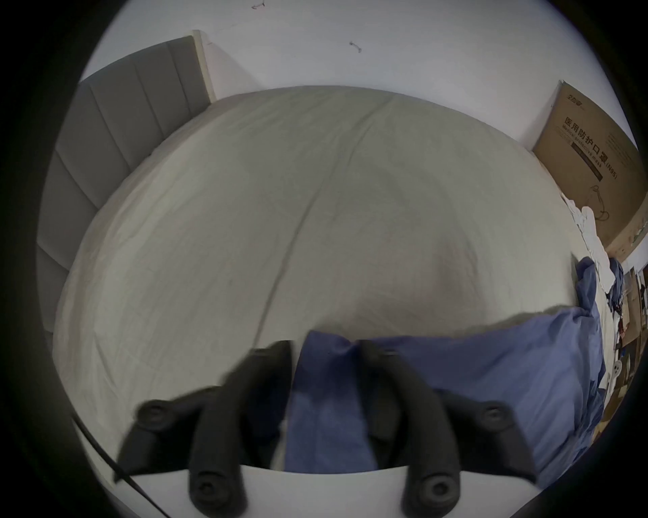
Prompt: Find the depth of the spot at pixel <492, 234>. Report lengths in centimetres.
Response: 17.0 cm.

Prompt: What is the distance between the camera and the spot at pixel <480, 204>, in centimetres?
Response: 19.3 cm.

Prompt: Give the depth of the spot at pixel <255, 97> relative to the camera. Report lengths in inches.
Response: 18.3 in.

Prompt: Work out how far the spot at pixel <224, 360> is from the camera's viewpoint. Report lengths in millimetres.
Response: 114 mm.

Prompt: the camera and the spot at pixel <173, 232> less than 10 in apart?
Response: Yes.

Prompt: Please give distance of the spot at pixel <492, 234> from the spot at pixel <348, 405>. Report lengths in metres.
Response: 0.234 m.

